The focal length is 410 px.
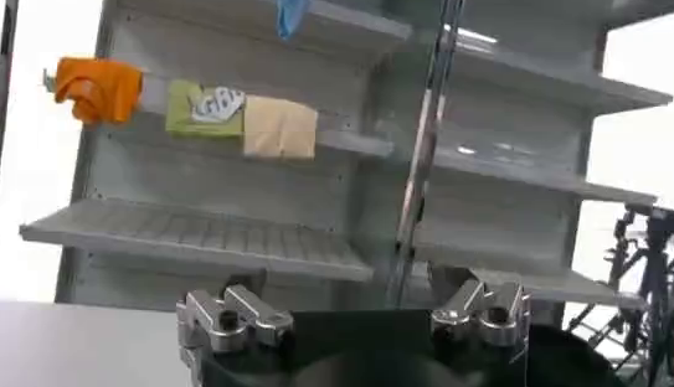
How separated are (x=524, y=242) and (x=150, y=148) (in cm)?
148.9

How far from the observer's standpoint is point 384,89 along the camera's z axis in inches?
53.78

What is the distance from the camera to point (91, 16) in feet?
4.810

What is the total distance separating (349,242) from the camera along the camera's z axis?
1461 mm

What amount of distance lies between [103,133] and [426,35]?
1.062 metres

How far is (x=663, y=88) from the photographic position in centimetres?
142.8

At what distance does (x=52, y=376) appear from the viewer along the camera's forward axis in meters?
0.395

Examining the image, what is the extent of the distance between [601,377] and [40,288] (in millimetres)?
1911

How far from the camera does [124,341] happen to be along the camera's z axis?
1.562 feet

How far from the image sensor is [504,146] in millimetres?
1522

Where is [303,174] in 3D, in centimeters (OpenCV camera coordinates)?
(-12.2, -7.0, 148.8)

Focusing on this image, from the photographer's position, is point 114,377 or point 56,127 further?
point 56,127

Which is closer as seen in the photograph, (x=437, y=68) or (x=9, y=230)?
(x=437, y=68)

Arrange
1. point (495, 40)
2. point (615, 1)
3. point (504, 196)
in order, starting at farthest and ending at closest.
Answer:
point (504, 196)
point (615, 1)
point (495, 40)

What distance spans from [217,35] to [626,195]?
59.81 inches

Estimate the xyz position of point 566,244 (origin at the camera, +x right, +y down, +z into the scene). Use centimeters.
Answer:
(97.5, 21.8, 173.2)

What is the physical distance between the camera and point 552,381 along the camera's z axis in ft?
3.972

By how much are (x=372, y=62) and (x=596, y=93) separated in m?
0.787

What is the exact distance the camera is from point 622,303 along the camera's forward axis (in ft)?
4.649

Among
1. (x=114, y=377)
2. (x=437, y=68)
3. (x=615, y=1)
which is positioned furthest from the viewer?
(x=615, y=1)

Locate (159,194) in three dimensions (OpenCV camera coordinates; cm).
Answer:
(-60.7, 0.2, 140.5)

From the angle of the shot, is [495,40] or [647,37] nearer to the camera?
[495,40]

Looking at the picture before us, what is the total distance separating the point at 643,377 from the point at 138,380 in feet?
5.661
